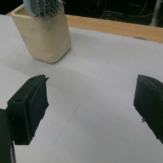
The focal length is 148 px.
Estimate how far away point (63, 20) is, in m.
0.286
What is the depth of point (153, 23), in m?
1.462
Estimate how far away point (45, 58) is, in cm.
30.8
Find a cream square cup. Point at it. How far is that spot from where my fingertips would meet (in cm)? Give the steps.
Where the fingertips would meet: pixel (90, 90), depth ~ 11.2 cm
Cream square cup: pixel (43, 34), depth ~ 26.4 cm
Forward = object depth - fingertip depth = 26.4 - 11.2 = 15.2 cm
Right of the fingertips ~ -7.2 cm
Down from the fingertips ~ -9.1 cm
Total distance = sqrt(forward**2 + right**2 + down**2) = sqrt(15.2**2 + (-7.2)**2 + (-9.1)**2) = 19.1 cm
